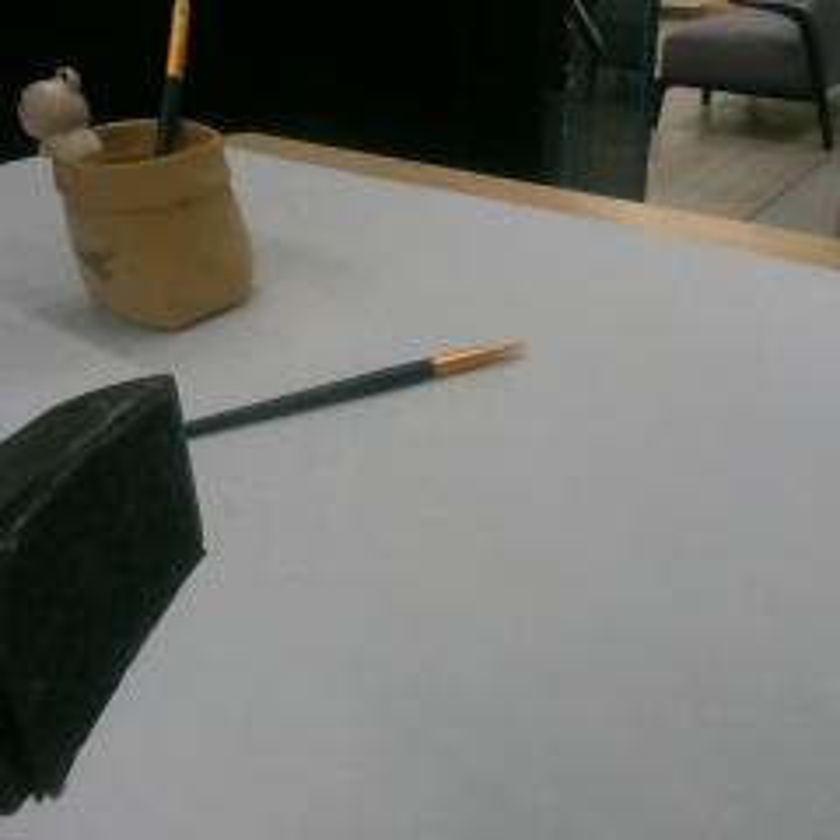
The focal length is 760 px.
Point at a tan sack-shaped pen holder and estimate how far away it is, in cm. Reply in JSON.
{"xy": [155, 218], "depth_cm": 32.3}
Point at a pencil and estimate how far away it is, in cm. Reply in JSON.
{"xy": [407, 376], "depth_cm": 30.6}
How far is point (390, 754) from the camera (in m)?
0.174
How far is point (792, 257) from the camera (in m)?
0.468
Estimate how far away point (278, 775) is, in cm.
17.1
